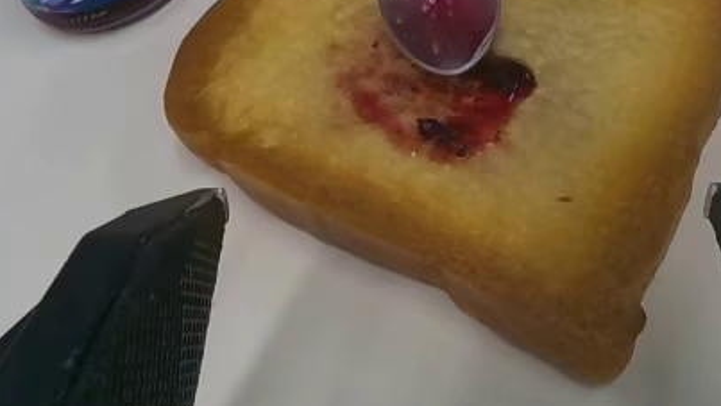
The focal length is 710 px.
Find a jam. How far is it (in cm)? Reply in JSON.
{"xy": [437, 117], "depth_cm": 16.2}
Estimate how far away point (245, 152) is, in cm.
16.6
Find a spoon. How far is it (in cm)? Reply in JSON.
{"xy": [441, 2], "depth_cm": 15.9}
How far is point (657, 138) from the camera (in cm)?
15.1
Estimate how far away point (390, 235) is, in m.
0.146
